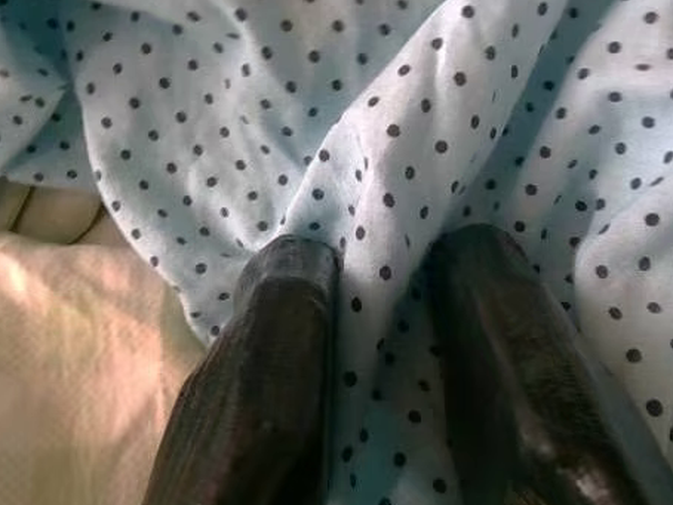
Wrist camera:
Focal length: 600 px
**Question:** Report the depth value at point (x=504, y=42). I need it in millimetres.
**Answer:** 88 mm

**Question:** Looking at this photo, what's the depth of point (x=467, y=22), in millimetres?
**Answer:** 89 mm

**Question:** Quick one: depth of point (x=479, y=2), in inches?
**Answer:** 4 in

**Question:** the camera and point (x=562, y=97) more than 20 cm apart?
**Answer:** No

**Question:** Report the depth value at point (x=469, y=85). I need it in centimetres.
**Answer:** 9 cm

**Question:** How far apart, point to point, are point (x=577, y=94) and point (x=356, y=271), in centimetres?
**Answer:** 4 cm

